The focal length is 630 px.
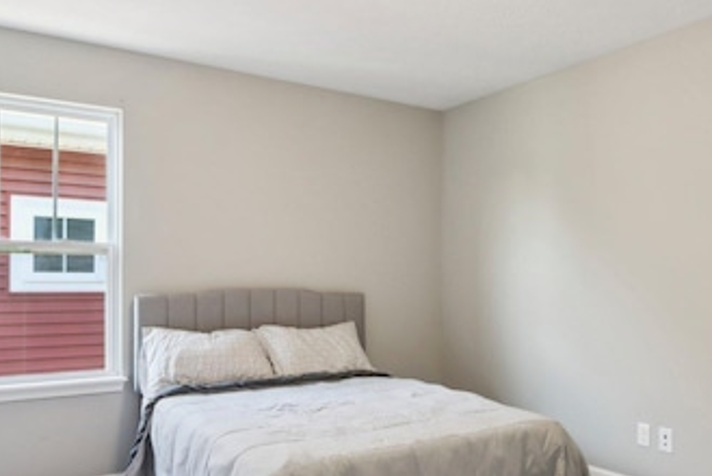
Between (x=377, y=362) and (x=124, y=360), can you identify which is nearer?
(x=124, y=360)

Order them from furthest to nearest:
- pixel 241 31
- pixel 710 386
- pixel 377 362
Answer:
pixel 377 362
pixel 241 31
pixel 710 386

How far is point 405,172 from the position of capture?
4.73 metres

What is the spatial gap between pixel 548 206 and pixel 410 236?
1188 millimetres

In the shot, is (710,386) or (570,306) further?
(570,306)

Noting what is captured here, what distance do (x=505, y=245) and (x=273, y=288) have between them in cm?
157

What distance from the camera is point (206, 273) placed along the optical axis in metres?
3.97

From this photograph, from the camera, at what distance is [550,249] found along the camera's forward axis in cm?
384

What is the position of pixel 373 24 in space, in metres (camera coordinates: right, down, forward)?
(0.11, -1.09, 3.28)

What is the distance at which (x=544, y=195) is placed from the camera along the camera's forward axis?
3.91 m

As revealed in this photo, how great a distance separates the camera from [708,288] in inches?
115

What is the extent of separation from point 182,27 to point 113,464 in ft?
7.92

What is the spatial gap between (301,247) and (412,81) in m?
1.33

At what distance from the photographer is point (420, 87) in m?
4.33

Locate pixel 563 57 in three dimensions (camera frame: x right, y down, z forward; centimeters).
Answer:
(123, -106, 362)

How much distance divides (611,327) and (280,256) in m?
2.13

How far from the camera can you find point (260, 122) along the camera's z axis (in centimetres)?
420

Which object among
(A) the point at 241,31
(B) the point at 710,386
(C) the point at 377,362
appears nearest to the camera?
(B) the point at 710,386

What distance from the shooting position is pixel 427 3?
9.85ft

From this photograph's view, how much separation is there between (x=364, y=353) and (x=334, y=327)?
27cm

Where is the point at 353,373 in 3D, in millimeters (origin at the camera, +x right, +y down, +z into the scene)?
(2, 838, 3864)

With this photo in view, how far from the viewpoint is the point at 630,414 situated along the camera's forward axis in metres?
3.29
